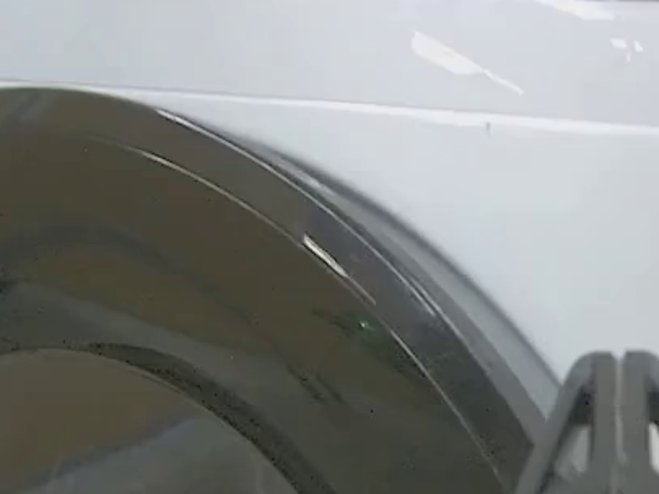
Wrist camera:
Seen from the camera, pixel (148, 361) lies at a depth of 292 mm.
Seen from the camera, pixel (69, 239) lies at a depth of 297 mm.
Seen from the camera, pixel (620, 51) lies at a depth of 238 mm.
Seen from the camera, pixel (163, 150) lies at a depth of 273 mm.
Seen from the camera, pixel (441, 455) lies at a depth of 218 mm.
Seen from the camera, pixel (373, 147) lies at a depth of 280 mm.
The camera depth at pixel (495, 303) is 249 mm.
The actual distance between pixel (620, 51) and pixel (441, 455) is close to 133 mm.
